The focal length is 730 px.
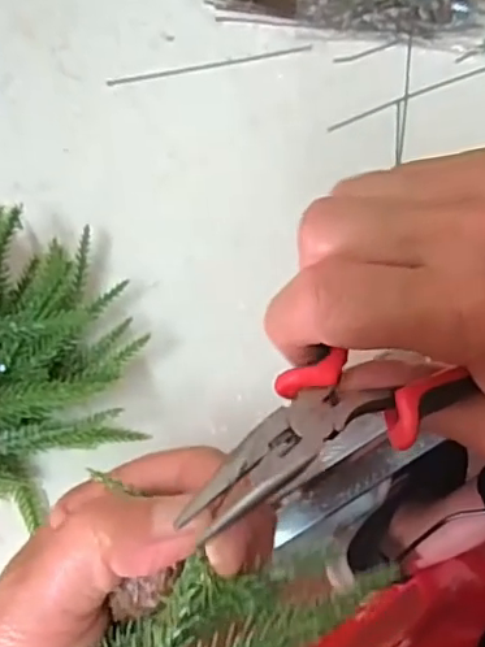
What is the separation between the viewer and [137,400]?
1.123 feet

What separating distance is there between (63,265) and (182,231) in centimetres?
6.4

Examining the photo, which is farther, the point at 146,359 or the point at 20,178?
the point at 20,178

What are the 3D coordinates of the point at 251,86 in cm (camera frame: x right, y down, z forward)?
(0.7, -10.9, 37.9)

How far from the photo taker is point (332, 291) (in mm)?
190

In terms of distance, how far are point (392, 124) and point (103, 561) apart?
26.3 cm

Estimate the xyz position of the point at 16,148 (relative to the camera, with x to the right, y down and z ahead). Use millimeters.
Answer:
(-109, -81, 396)

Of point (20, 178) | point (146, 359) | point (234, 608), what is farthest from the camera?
point (20, 178)

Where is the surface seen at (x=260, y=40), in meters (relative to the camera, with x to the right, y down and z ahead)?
(0.011, -0.131, 0.382)

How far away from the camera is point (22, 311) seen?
0.326 metres

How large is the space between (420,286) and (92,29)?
27.9 centimetres

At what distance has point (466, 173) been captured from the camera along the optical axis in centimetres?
21.2

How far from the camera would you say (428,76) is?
36.1 cm

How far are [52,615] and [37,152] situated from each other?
0.274 m

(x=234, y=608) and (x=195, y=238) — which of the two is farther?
(x=195, y=238)

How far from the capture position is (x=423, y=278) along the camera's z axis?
0.188 meters

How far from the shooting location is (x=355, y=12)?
36.9 centimetres

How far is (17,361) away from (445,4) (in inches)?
9.93

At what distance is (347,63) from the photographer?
14.59 inches

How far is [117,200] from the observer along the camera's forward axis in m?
0.375

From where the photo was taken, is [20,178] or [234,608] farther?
[20,178]

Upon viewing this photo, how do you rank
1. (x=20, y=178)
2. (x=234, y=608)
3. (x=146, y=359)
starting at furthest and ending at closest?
(x=20, y=178)
(x=146, y=359)
(x=234, y=608)

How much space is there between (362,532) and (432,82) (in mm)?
559
